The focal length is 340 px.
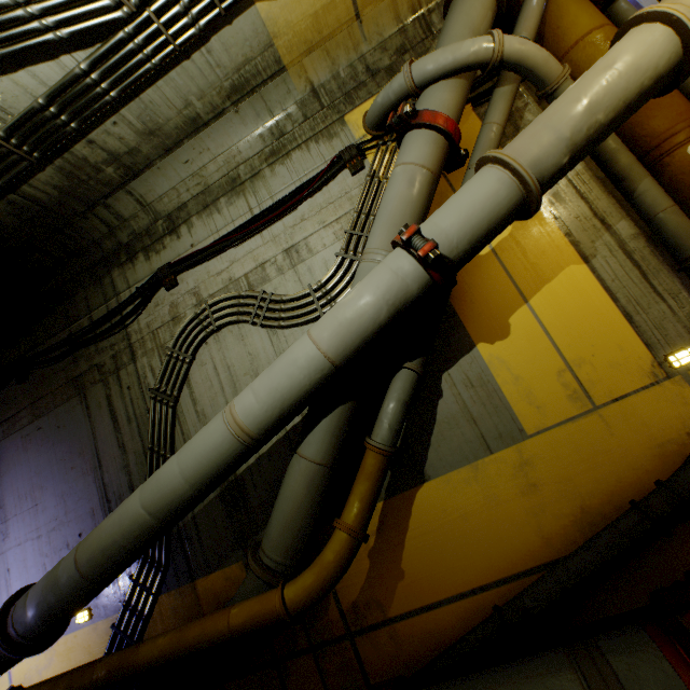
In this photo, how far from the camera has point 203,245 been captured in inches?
193

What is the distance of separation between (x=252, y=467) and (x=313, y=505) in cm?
126

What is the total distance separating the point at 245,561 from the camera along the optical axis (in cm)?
397

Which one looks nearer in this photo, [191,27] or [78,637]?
[191,27]

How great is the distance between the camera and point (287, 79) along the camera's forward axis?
4520 millimetres

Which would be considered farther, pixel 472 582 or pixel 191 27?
pixel 191 27

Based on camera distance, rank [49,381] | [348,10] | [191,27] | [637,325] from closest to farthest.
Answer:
[637,325] < [191,27] < [348,10] < [49,381]

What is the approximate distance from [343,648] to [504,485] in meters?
2.34

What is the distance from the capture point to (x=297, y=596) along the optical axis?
270 cm

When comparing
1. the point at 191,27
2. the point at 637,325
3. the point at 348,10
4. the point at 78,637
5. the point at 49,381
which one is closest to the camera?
the point at 637,325

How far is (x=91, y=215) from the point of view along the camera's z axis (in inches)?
201

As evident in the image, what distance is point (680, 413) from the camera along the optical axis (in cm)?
306

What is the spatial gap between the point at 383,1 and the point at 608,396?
5155mm

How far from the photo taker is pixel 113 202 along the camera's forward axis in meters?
5.06

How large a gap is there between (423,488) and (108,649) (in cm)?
433

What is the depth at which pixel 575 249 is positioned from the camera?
3.52m

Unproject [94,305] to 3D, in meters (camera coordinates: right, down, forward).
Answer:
(-3.85, -0.60, 5.30)

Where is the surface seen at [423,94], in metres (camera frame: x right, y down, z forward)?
(0.80, -2.56, 3.52)

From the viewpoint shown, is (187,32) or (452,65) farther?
(187,32)

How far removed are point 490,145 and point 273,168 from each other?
2788mm

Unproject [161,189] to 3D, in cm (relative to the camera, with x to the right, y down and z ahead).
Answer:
(-271, -230, 509)

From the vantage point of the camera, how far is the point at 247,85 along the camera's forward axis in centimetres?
441

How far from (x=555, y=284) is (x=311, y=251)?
278 cm
